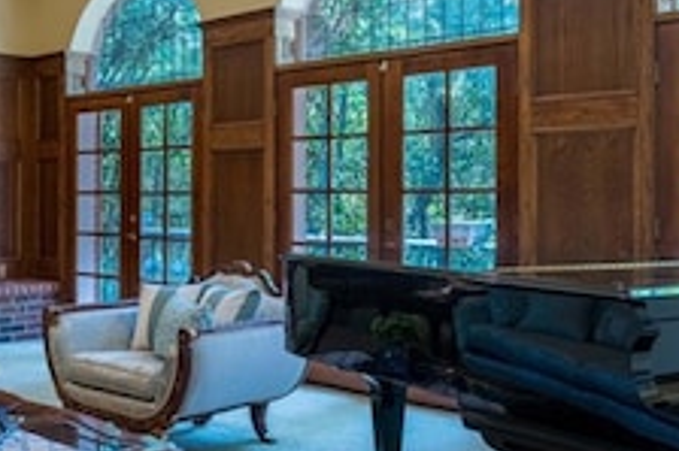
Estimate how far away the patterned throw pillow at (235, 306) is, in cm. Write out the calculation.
Edges: (200, 305), (260, 305)
Physical span ≈ 29.5 cm
Apparent span = 260 - 200 = 60 px
Focal length ≈ 930 px
Distance from the camera = focal length × physical span / apparent span = 930 × 29.5 / 60 = 457.2 cm
